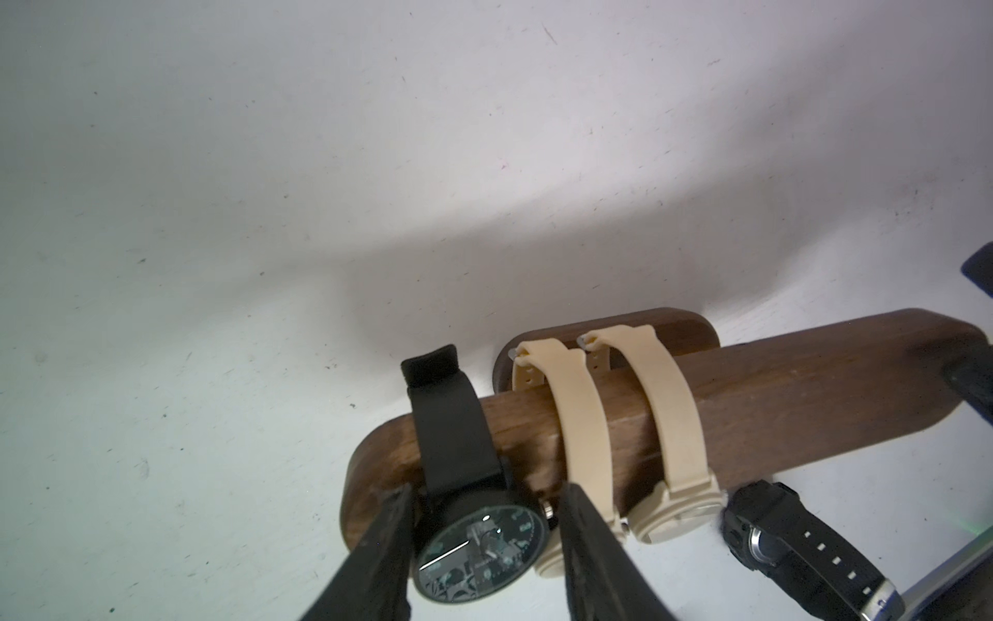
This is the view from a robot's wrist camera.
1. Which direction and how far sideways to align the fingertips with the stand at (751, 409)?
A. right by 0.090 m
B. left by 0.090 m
A
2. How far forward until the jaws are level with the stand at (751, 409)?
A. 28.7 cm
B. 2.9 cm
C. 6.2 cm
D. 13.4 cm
B
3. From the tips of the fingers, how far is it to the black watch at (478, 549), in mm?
12 mm
